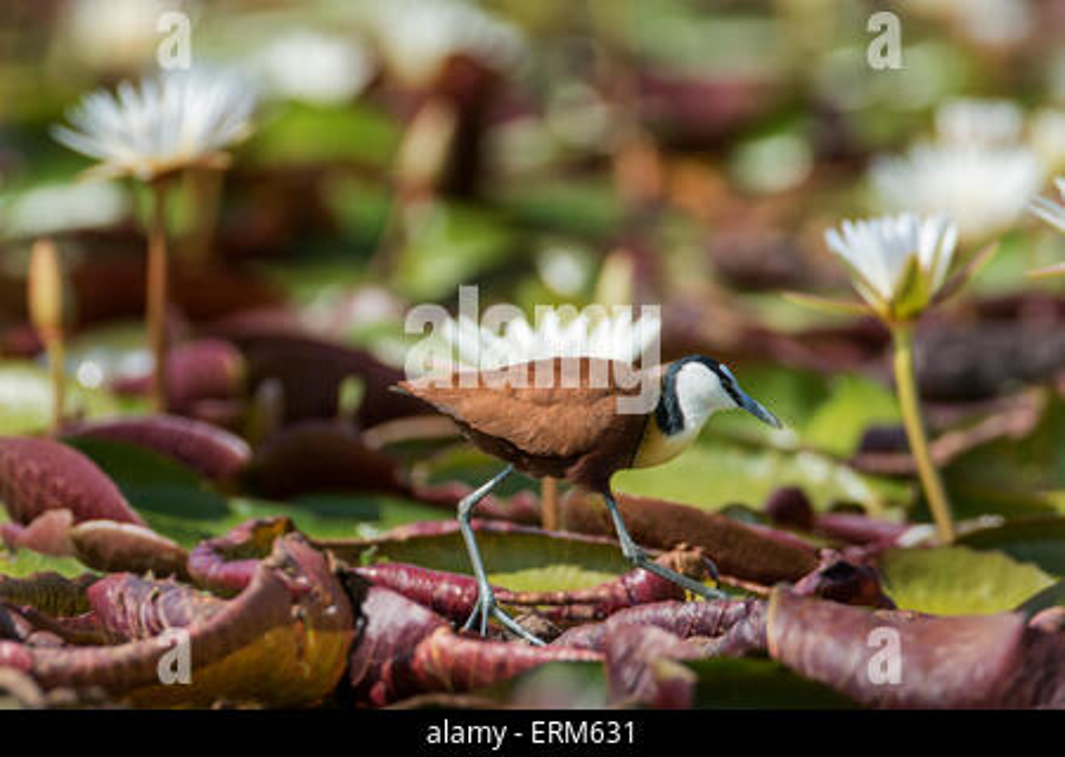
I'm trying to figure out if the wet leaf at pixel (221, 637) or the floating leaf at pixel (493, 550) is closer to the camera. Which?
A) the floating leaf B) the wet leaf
B

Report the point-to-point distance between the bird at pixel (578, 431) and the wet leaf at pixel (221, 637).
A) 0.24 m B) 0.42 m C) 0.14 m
A

